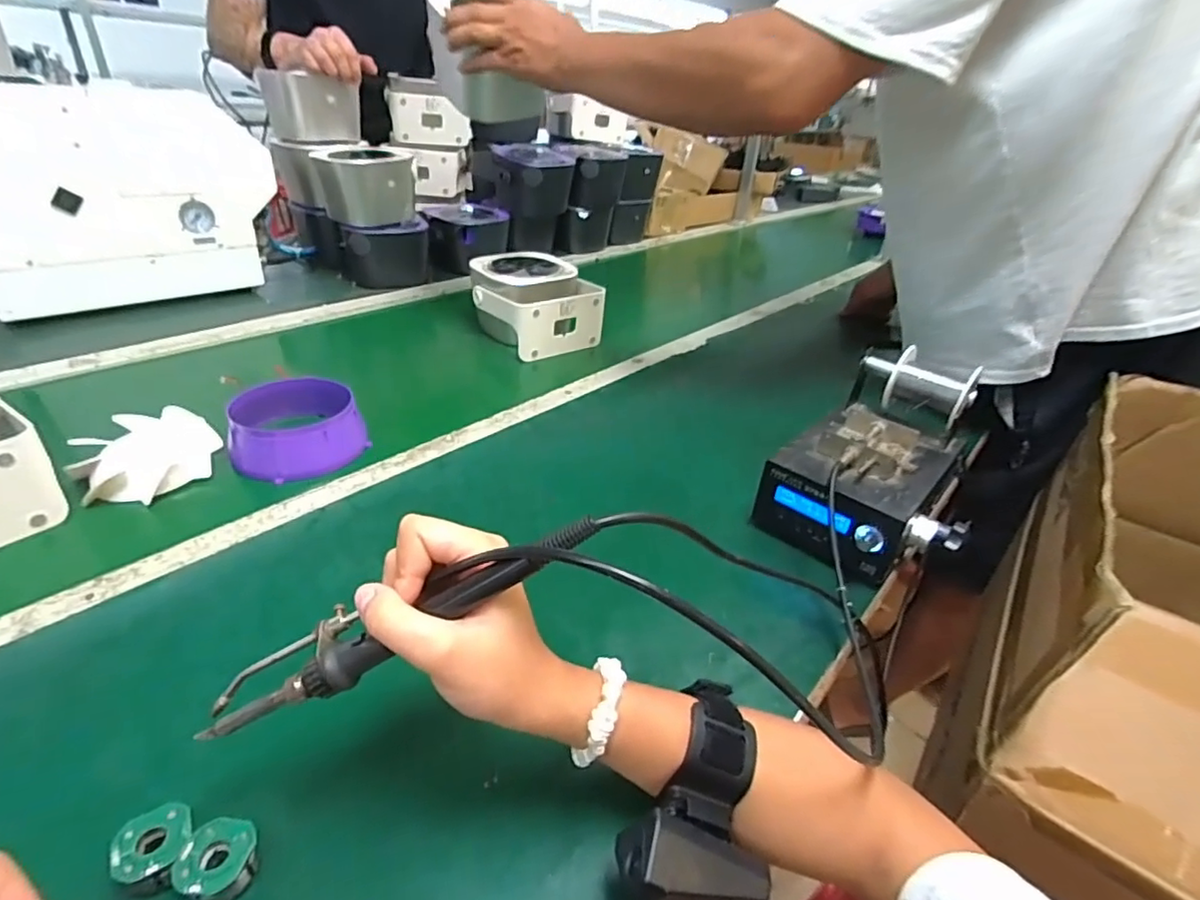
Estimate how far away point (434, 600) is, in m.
0.248
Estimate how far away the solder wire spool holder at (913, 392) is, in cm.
56.1
